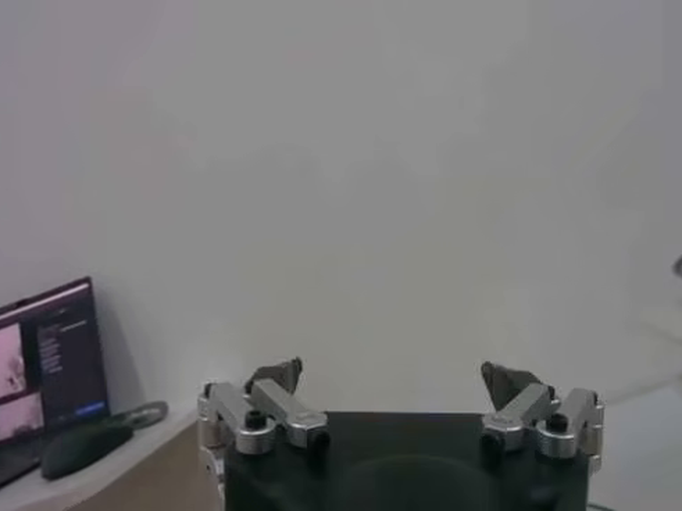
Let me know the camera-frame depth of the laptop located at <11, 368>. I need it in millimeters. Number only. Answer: 846
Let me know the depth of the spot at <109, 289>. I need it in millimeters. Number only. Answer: 839
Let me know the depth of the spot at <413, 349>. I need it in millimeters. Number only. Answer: 705
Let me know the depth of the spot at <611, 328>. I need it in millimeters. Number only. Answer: 634
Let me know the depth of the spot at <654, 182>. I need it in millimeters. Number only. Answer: 618
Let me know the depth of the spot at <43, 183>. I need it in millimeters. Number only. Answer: 868
